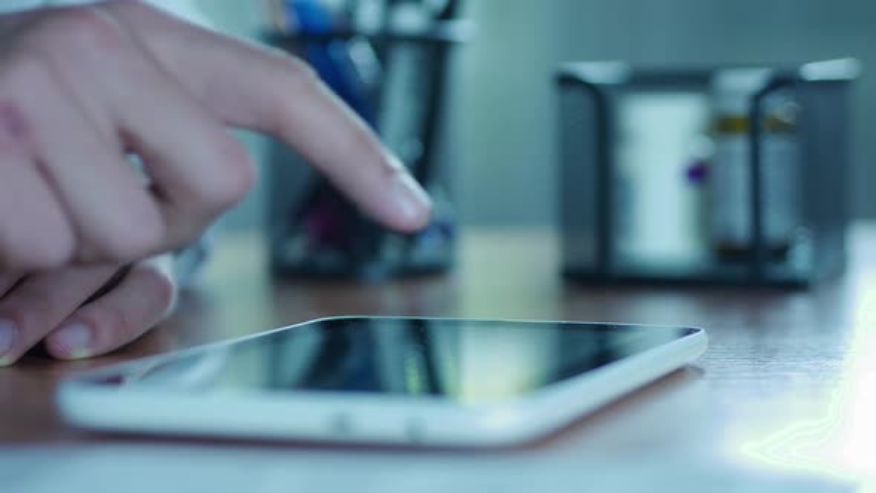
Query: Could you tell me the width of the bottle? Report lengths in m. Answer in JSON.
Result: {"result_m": 0.040}
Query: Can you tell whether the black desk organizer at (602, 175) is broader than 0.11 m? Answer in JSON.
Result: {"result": true}
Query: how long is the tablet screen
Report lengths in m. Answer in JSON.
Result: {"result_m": 0.167}
